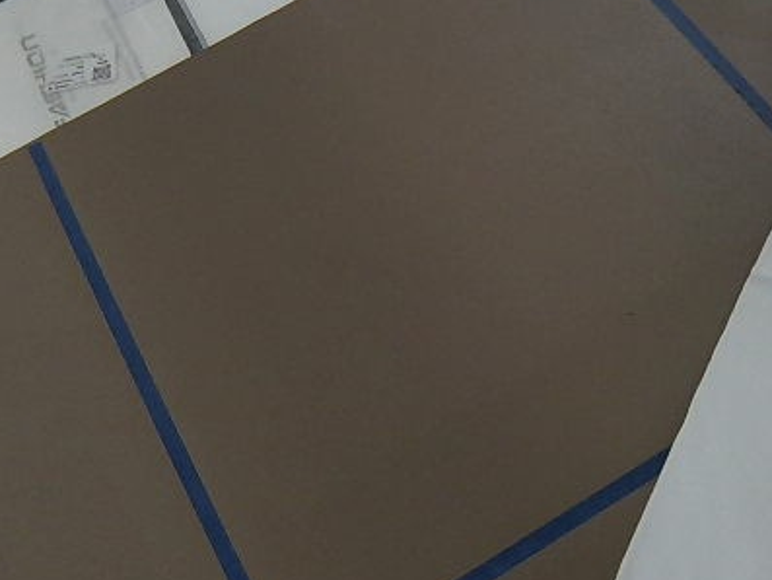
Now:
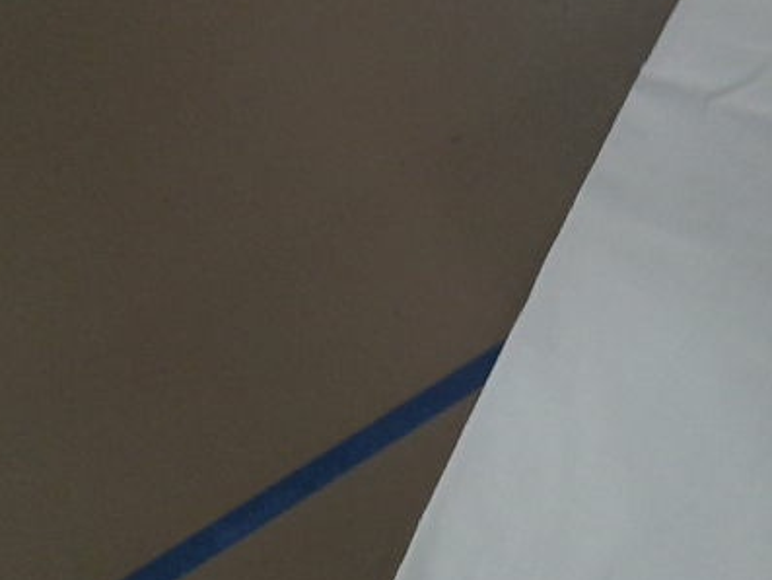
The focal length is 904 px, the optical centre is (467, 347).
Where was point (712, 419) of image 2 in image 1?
out of view
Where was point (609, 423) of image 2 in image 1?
[740, 502]
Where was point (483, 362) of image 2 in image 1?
[657, 460]
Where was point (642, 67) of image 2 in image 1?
[752, 267]
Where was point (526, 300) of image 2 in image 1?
[682, 421]
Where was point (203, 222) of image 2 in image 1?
[468, 367]
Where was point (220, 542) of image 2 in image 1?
[492, 574]
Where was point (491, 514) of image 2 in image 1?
[666, 559]
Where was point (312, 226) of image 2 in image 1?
[539, 371]
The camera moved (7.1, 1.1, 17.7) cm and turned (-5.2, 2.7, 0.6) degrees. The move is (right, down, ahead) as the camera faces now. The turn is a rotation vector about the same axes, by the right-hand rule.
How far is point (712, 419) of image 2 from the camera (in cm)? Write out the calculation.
Same point in image 1: out of view, so can't triangulate
Depth ≈ 29.1 cm
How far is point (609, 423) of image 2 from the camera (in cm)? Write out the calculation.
Same point in image 1: (740, 502)
Lens distortion: small
Corrected for the turn = (740, 502) rotated by (5.2, -2.7, -0.6) degrees = (693, 415)
Shift in x = 693 - 609 = 84 px
Pixels from centre = 693 - 467 = 226 px
Depth = (focal length × move right - pixels from centre × move ahead) / shift = (904 × 7.1 - 226 × 17.7) / 84 = (6418.4 - 4000.2) / 84 = 2418.2 / 84 = 28.8 cm
